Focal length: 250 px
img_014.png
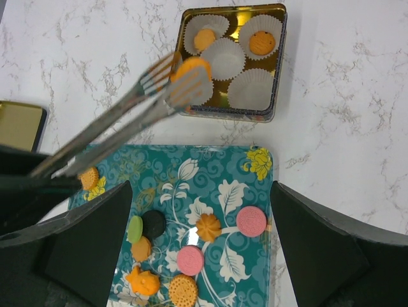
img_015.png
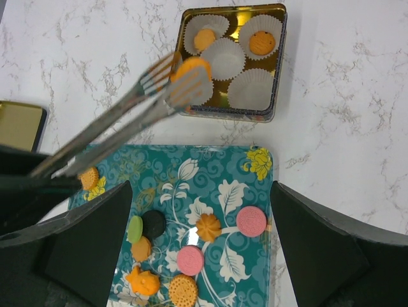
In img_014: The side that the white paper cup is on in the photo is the right.
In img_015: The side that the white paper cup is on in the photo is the right.
